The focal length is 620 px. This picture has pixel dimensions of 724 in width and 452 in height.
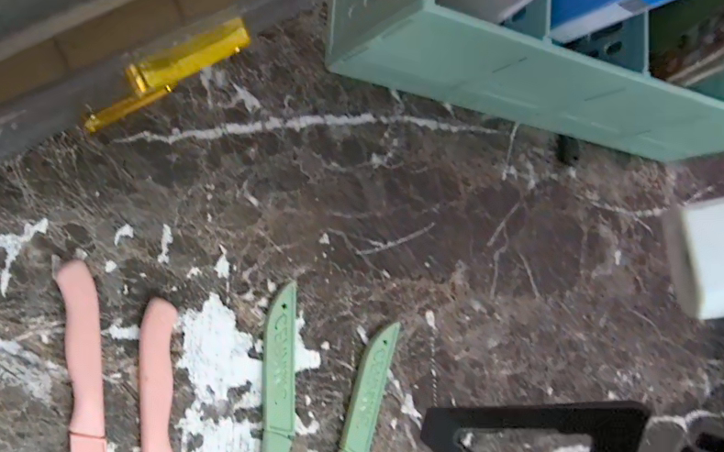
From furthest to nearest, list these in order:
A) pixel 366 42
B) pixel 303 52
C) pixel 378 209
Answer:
pixel 378 209, pixel 303 52, pixel 366 42

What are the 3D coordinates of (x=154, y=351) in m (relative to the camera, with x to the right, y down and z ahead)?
(-0.111, 0.063, 0.311)

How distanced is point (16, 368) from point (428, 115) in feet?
1.002

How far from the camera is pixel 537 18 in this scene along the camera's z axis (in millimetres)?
387

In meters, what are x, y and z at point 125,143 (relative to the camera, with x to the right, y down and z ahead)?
(-0.129, -0.043, 0.319)

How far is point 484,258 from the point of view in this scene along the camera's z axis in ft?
1.543

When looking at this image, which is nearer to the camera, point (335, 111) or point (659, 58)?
point (335, 111)

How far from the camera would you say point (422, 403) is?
1.407ft

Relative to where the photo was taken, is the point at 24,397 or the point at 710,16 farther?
the point at 710,16

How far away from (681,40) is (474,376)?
0.751 ft

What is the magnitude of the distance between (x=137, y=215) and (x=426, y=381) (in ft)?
0.728

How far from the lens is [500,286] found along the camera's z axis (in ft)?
1.566

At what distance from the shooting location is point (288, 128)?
0.382m

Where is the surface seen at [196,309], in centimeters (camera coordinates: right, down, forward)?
(-9.4, 4.4, 33.7)

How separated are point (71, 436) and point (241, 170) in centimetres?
17.0

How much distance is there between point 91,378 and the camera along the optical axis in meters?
0.291

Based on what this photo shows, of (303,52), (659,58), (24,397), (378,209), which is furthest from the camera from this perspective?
(659,58)

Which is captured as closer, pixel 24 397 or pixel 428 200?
pixel 24 397

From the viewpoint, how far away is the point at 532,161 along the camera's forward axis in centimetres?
50.6

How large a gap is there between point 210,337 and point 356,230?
11.8cm

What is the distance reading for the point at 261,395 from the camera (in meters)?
0.358

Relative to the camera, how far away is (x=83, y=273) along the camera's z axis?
0.960 feet

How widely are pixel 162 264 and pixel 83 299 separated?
50mm
